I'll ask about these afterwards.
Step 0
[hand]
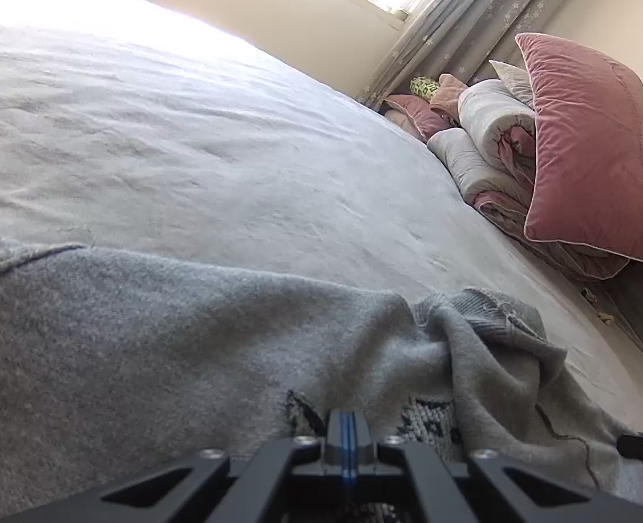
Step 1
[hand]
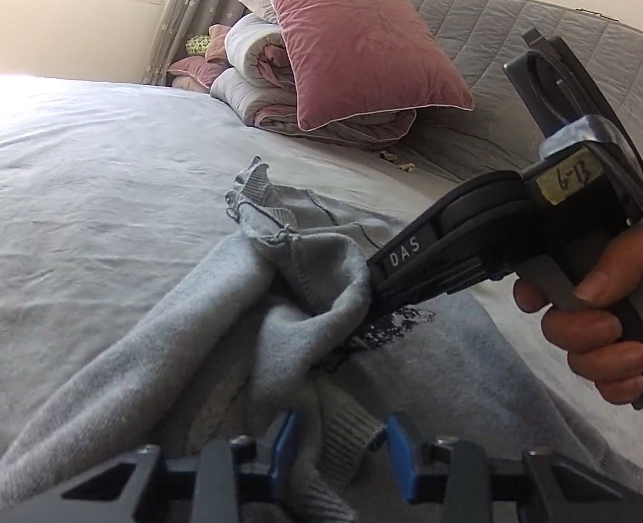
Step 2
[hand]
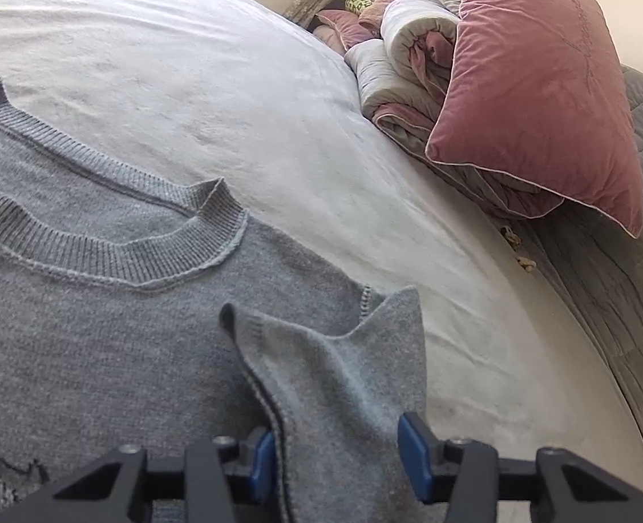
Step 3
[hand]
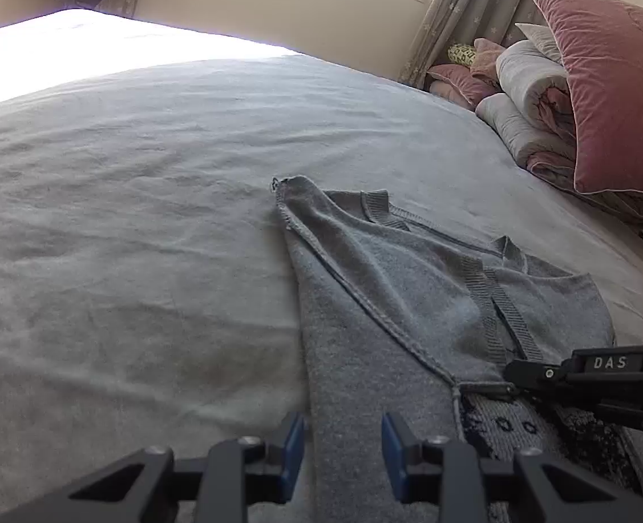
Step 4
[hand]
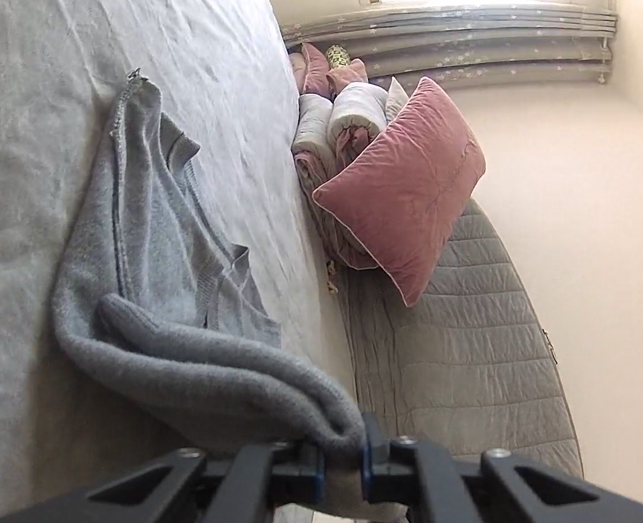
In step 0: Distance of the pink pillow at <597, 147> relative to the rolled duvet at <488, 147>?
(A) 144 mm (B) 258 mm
(B) 258 mm
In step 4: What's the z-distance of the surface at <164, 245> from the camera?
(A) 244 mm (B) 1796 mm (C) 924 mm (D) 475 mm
(A) 244 mm
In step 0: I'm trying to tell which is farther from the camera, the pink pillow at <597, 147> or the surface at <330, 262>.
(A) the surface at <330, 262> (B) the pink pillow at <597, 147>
(B) the pink pillow at <597, 147>
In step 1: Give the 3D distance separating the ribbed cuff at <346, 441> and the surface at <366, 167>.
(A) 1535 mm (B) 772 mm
(B) 772 mm
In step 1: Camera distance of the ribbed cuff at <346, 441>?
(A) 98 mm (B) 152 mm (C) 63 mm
(B) 152 mm
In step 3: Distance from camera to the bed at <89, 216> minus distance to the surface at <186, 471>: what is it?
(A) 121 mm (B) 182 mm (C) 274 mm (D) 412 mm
(B) 182 mm
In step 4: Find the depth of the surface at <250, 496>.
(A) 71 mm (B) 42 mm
(A) 71 mm
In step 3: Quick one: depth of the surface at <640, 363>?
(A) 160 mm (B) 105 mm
(A) 160 mm
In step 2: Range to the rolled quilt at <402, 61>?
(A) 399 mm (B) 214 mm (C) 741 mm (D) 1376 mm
(C) 741 mm
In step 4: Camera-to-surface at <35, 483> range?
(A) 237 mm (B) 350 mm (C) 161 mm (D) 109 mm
(D) 109 mm
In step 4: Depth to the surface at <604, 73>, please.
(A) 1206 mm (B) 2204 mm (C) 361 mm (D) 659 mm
(B) 2204 mm
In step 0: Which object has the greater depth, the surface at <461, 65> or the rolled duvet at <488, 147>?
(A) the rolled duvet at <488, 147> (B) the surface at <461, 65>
(B) the surface at <461, 65>
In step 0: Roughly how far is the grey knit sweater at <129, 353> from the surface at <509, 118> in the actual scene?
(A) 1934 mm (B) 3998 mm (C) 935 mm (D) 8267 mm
(C) 935 mm
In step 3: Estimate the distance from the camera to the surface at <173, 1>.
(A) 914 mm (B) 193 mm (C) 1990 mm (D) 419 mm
(C) 1990 mm
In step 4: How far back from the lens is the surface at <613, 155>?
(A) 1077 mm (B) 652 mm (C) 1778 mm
(C) 1778 mm
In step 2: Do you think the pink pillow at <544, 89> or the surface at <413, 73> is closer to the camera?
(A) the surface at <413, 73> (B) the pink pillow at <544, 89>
(B) the pink pillow at <544, 89>
